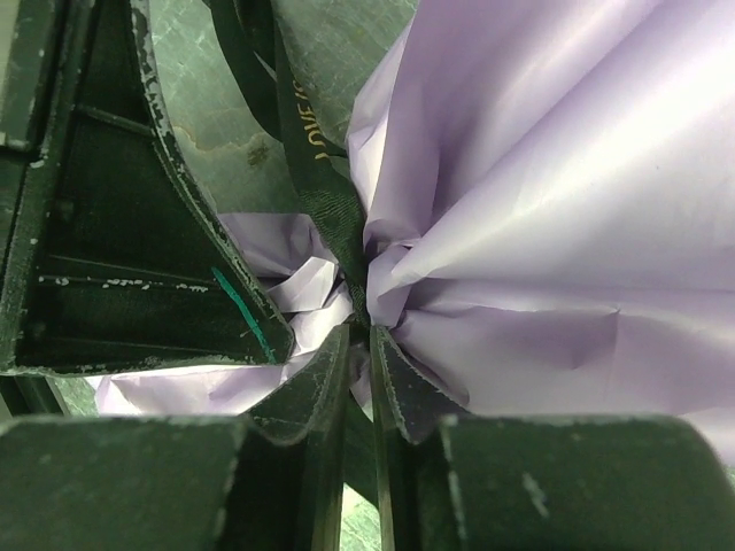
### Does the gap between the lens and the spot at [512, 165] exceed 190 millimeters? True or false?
false

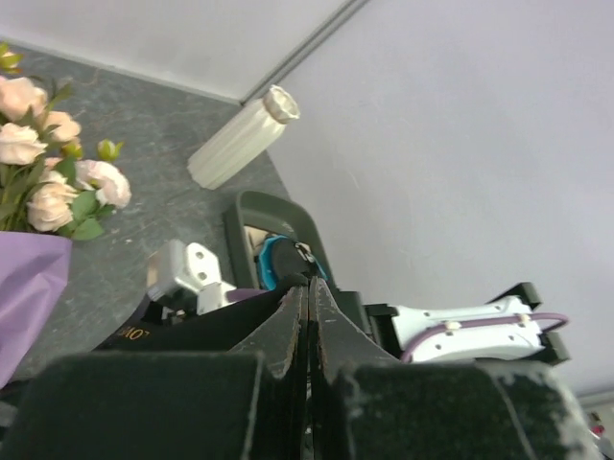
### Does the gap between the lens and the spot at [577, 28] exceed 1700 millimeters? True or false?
false

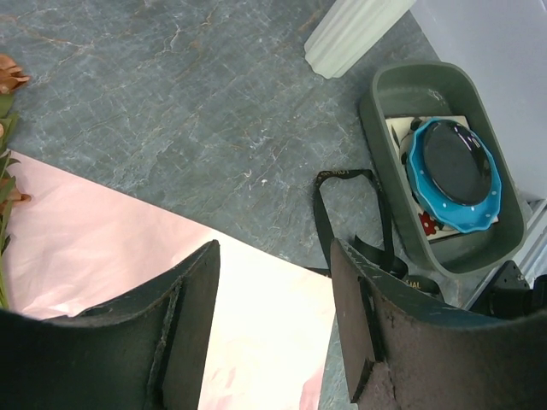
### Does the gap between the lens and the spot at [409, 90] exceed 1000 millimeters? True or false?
false

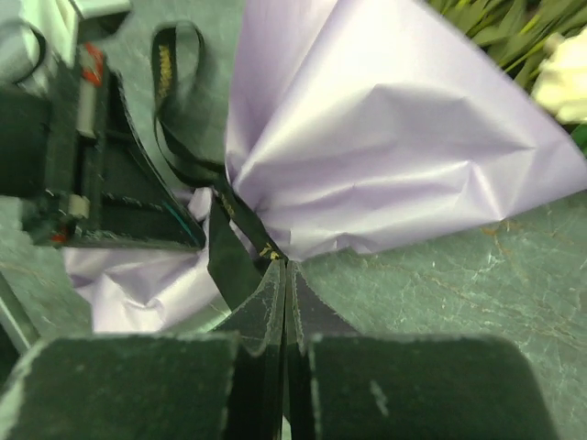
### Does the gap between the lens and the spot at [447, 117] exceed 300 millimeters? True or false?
false

